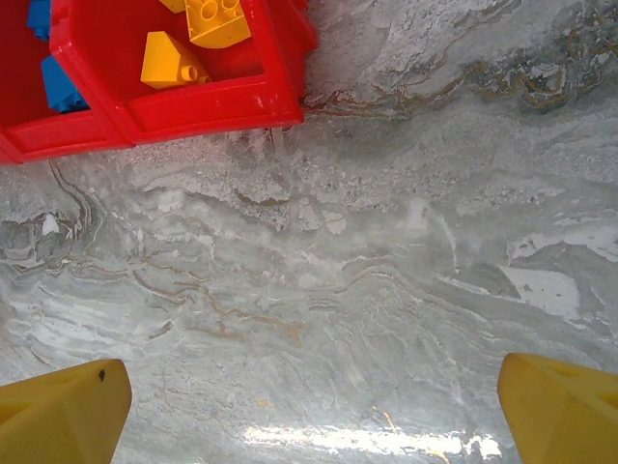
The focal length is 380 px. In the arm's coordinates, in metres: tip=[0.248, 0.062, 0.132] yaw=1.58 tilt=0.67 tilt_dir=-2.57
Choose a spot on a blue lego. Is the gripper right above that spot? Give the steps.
Blue lego: pixel (65, 99)
Going straight down, the gripper lands at: (401, 319)
Offset right in the image ≈ -0.223 m
Offset up in the image ≈ 0.153 m
Image right, in the arm's axes = (cos(yaw), sin(yaw)) = (cos(1.58), sin(1.58)) = (-0.009, 1.000)
Image up, in the arm's axes = (-sin(yaw), cos(yaw)) = (-1.000, -0.009)
Move = offset right × image right + offset up × image up = -0.223 × (-0.009, 1.000) + 0.153 × (-1.000, -0.009) = (-0.151, -0.224) m
Target = tip + move = (0.248, 0.062) + (-0.151, -0.224) = (0.097, -0.162) m
Distance to move = √((-0.151)² + (-0.224)²) = 0.270 m
Lined up (within 0.02 m)? 0.270 ≥ 0.02, so no
